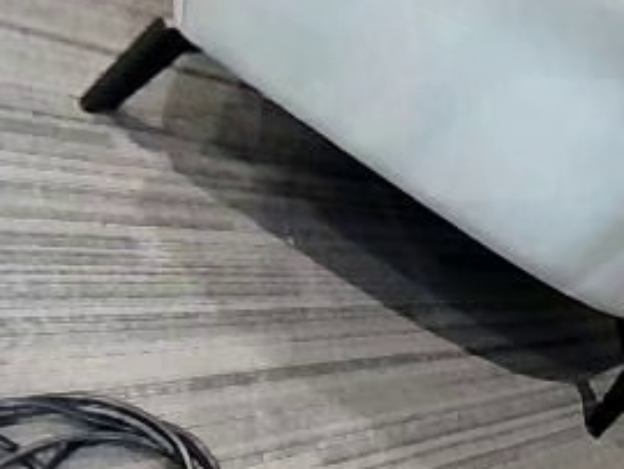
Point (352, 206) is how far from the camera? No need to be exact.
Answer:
Depth: 27 in.
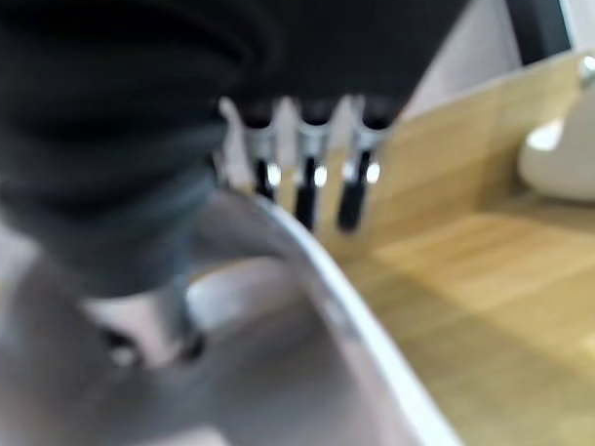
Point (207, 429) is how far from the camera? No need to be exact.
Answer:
Depth: 4 in.
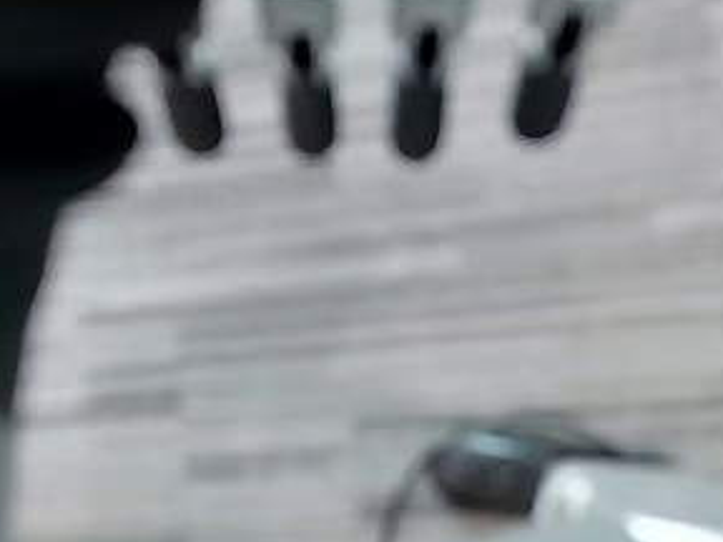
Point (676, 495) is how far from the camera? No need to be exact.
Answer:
Depth: 11 in.
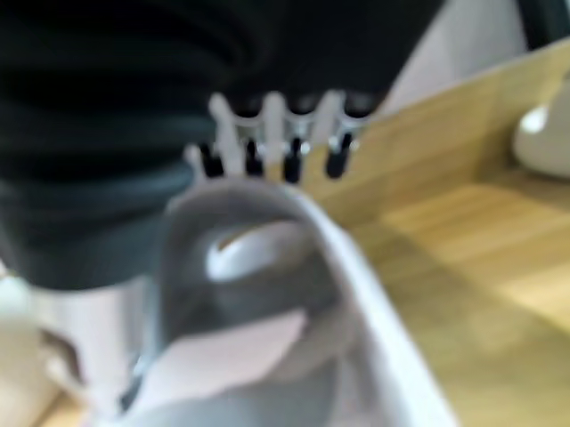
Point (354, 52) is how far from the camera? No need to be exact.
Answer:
Depth: 3 in.
